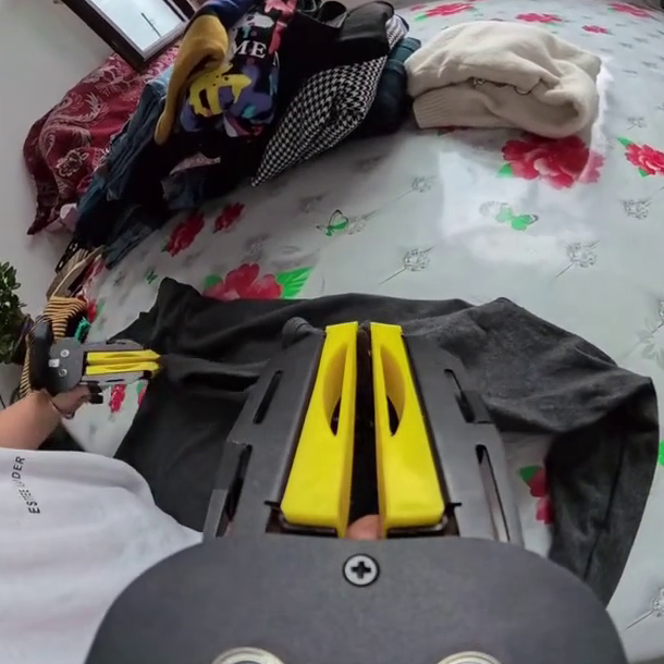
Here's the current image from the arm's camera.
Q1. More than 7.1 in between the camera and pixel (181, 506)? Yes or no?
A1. yes

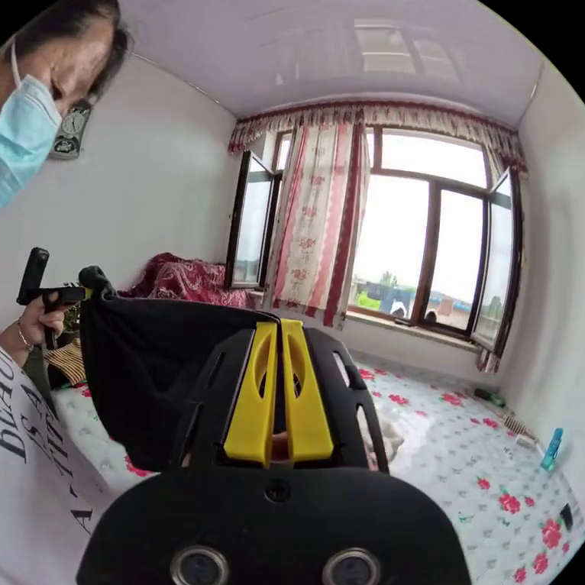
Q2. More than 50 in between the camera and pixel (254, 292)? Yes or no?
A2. yes

